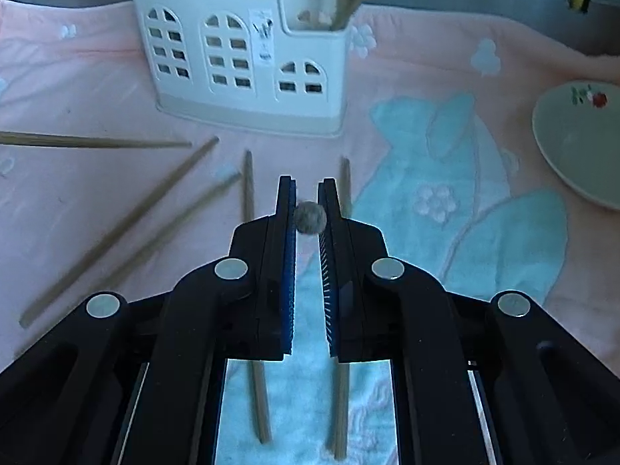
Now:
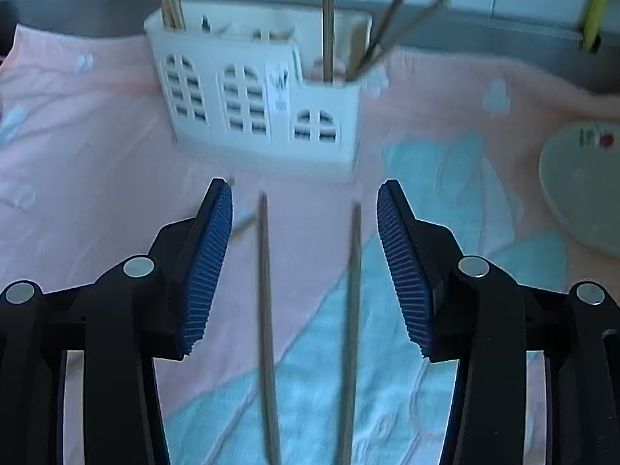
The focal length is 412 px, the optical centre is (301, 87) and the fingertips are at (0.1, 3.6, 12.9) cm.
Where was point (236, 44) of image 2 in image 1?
out of view
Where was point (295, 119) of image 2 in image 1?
[280, 71]
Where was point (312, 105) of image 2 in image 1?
[297, 56]
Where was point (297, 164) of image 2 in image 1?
[283, 120]
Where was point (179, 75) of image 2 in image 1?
[162, 30]
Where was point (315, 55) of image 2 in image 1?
[300, 9]
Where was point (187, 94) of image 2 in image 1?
[169, 50]
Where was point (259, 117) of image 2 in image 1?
[243, 70]
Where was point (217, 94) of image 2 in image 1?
[200, 47]
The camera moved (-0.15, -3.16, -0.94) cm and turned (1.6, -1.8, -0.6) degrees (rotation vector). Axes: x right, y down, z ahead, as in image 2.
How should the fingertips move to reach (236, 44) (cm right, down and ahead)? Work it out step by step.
Match in image 1: out of view, so can't triangulate
Depth by eye ≈ 31.8 cm
Right of the camera = (x − centre x) × depth / focal length = (236 − 301) × 31.8 / 412 = -5.0 cm
Down from the camera = (y − centre y) × depth / focal length = (44 − 87) × 31.8 / 412 = -3.3 cm
From the fingertips = (right, down, depth) − fingertips = (-5.0, -3.3, 31.8) − (0.1, 3.6, 12.9) = (-5.1, -6.9, 18.9) cm
If I closed now, would that point be between the fingertips? no
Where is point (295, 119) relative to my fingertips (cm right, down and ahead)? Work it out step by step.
Match in image 1: (280, 71)
Lens distortion: small
With the camera's turn undone = (280, 71) rotated by (-1.6, 1.8, 0.6) degrees = (293, 82)
Disparity in y = 82 − 119 = -37 px
Pixels from centre = 82 − 87 = -5 px
Depth = (focal length × move down − pixels from centre × move ahead) / disparity = (412 × (-3.16) − (-5) × (-0.94)) / (-37) = (-1301.92 − 4.7) / (-37) = -1306.62 / (-37) = 35.3 cm
Right of the camera = (x − centre x) × depth / focal length = (295 − 301) × 35.3 / 412 = -0.5 cm
Down from the camera = (y − centre y) × depth / focal length = (119 − 87) × 35.3 / 412 = 2.7 cm
From the fingertips = (right, down, depth) − fingertips = (-0.5, 2.7, 35.3) − (0.1, 3.6, 12.9) = (-0.6, -0.9, 22.4) cm
If I closed now, would that point be between the fingertips? no
